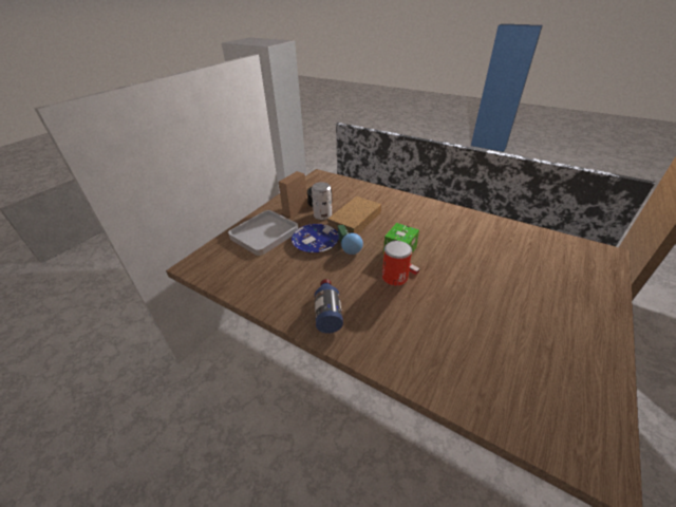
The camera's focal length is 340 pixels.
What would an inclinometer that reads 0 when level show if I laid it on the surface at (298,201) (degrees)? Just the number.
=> 90
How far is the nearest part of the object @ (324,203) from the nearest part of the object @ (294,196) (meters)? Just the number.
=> 0.055
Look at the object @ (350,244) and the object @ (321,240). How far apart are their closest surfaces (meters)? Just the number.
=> 0.025
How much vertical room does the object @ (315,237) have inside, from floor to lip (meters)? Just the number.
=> 0.014
